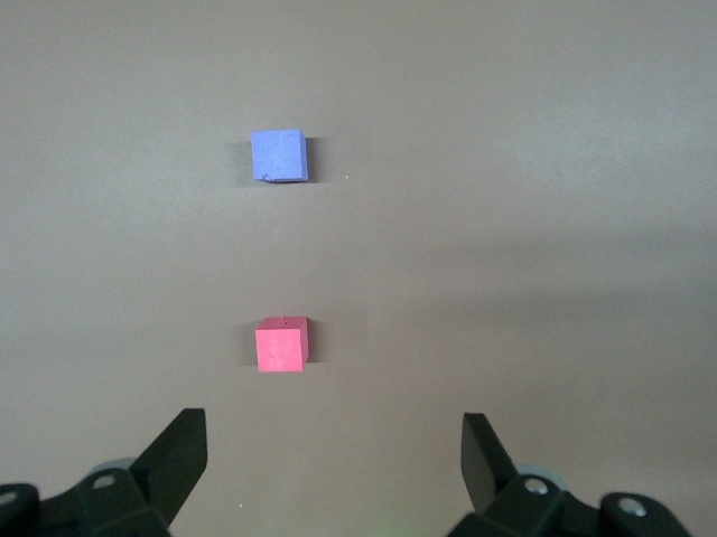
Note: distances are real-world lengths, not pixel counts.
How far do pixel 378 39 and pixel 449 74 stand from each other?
0.343 ft

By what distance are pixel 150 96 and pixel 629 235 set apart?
0.69 m

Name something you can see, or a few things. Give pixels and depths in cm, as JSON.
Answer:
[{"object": "pinkish-red cube", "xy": [281, 345], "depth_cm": 57.5}, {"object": "purple-blue cube", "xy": [279, 157], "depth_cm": 53.3}]

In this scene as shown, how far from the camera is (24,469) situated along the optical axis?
671 millimetres

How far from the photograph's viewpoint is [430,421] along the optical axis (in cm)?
65.5

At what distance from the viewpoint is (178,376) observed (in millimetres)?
646

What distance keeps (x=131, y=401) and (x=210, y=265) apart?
246mm

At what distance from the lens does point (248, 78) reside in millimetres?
575

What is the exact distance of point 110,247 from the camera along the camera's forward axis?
61.4 centimetres

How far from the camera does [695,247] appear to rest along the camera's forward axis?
0.61m

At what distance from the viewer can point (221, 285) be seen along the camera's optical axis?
0.62 metres

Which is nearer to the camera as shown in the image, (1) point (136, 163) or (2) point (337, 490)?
(1) point (136, 163)

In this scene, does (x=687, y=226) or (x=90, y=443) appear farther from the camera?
(x=90, y=443)

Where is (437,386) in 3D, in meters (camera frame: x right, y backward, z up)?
(0.112, -0.646, -0.169)

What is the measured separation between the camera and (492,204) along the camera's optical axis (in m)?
0.60

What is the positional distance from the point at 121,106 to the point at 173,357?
0.36 meters

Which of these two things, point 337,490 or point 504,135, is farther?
point 337,490

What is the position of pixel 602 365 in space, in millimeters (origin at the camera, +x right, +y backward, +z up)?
(356, -639, -136)
